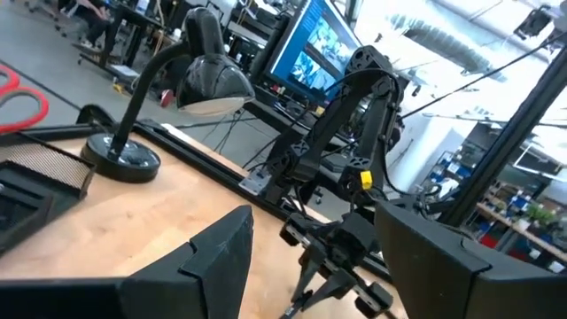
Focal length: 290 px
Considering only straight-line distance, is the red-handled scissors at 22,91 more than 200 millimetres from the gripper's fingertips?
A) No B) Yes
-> B
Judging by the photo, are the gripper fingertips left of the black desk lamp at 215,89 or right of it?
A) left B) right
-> B
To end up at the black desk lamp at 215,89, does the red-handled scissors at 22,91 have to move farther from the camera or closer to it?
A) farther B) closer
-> A
